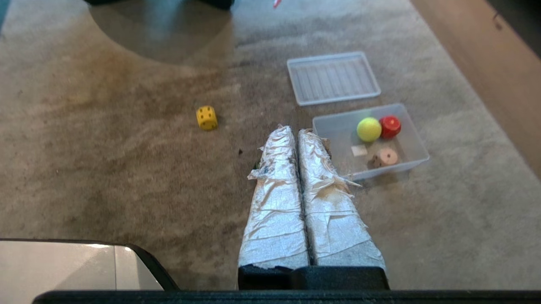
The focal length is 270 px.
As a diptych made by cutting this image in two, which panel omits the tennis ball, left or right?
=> left
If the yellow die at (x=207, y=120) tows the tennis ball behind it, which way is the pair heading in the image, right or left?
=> left
